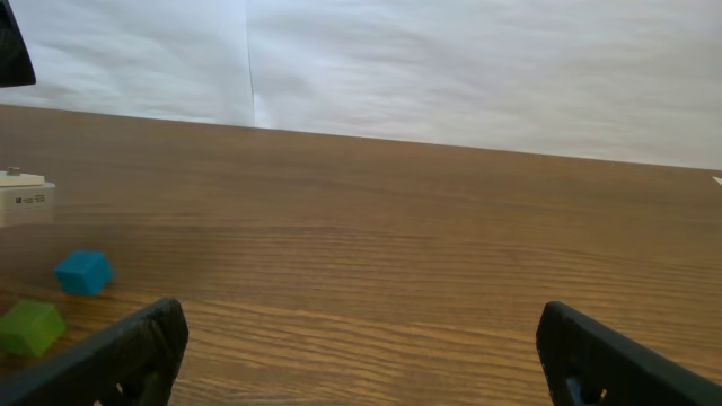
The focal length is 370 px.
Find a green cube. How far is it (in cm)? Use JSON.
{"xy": [31, 325], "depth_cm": 25.5}
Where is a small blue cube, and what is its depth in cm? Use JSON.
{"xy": [84, 274], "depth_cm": 29.9}
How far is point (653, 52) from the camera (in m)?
0.520
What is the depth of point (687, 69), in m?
0.529
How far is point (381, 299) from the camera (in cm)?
33.0
